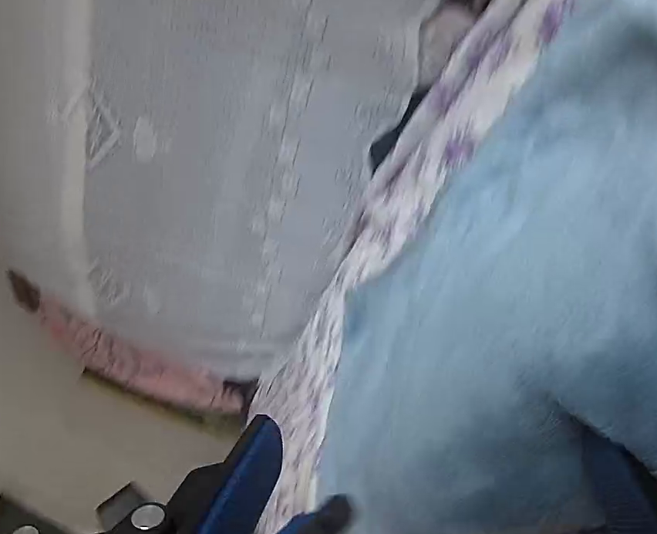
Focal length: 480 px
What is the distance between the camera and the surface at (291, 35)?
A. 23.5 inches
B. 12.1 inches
A.
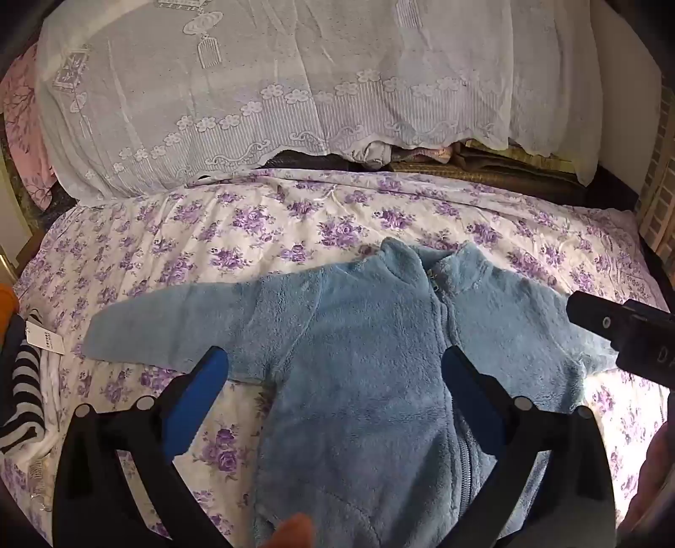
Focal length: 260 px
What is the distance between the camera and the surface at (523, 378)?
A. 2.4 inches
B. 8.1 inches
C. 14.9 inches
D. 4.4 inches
B.
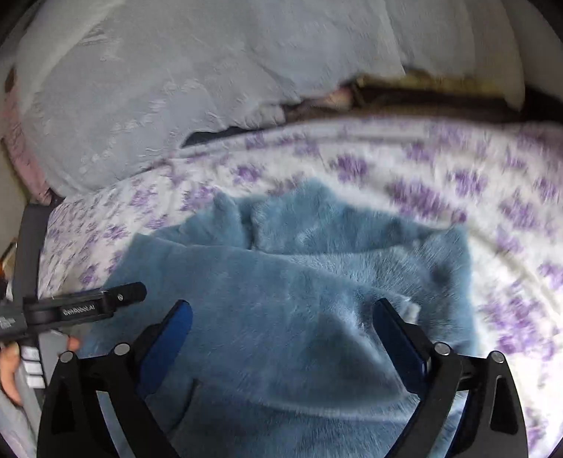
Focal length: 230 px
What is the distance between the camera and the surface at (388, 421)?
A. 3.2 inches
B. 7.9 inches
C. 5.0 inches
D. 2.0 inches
A.
